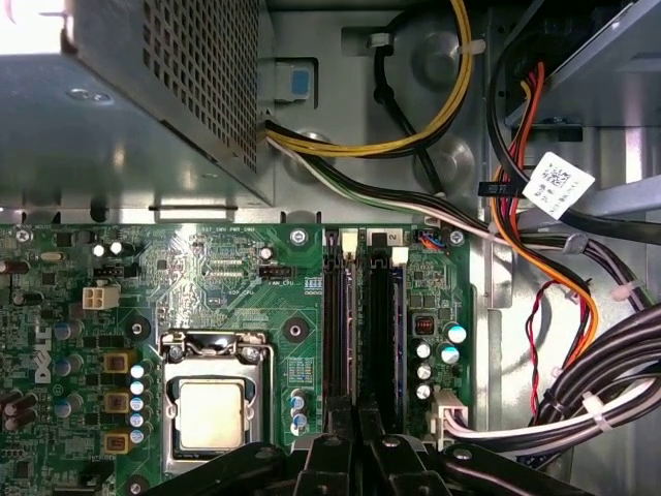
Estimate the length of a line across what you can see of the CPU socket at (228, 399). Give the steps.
Real size ≈ 4.9 cm
Opposite edges: (163, 402), (272, 398)
Size in the image = √((272 - 163)² + (402 - 398)²) = 109 px
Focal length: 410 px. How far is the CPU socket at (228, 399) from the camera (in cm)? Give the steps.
Depth = focal length × real size / size in the image = 410 × 4.9 / 109 = 18.4 cm
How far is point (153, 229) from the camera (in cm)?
19.4
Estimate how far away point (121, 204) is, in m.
0.19
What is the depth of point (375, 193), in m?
0.19
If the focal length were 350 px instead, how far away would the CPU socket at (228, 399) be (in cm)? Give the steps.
Depth = focal length × real size / size in the image = 350 × 4.9 / 109 = 15.7 cm
